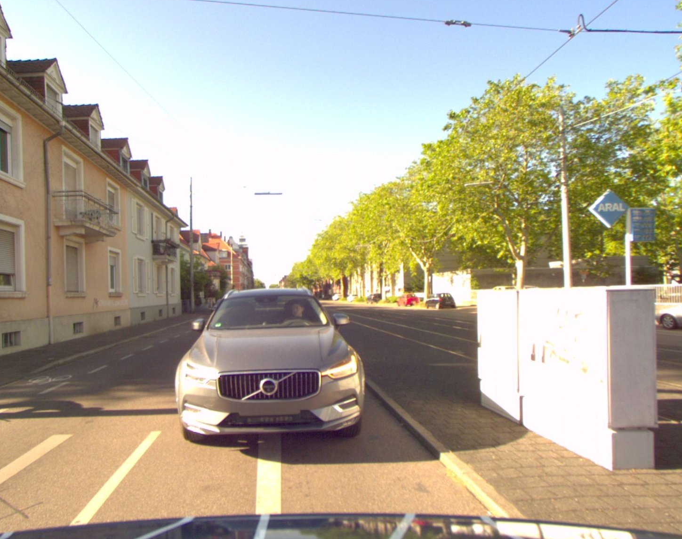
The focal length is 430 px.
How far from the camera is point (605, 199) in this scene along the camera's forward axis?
88.6ft

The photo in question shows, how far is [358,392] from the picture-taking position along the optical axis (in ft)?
13.7

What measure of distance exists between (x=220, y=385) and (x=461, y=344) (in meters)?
10.3

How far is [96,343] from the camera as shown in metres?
13.8

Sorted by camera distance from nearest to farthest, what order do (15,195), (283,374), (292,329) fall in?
(283,374) < (292,329) < (15,195)

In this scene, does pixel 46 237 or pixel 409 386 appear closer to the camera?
pixel 409 386

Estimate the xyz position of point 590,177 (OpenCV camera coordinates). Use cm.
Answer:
(1451, -540, 2961)

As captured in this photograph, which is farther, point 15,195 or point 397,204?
point 397,204

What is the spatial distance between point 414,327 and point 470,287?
28.4 metres

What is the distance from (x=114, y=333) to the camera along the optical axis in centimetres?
1762

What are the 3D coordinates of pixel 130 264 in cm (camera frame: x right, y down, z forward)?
(-1107, -28, 2069)

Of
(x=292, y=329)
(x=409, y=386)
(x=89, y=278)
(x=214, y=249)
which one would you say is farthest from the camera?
(x=214, y=249)

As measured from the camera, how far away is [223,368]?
390 centimetres

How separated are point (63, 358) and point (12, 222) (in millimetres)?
4165

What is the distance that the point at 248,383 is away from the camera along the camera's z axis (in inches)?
146

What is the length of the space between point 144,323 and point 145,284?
2.37m

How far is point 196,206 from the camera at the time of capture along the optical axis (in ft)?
119

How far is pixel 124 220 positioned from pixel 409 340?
15136 millimetres

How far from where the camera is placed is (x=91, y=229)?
45.4ft

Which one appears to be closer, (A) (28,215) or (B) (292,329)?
(B) (292,329)

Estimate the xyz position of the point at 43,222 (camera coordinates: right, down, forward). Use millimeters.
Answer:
(-9591, -1542, 12355)

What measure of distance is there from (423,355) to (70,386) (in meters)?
7.89

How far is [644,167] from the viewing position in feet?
91.2
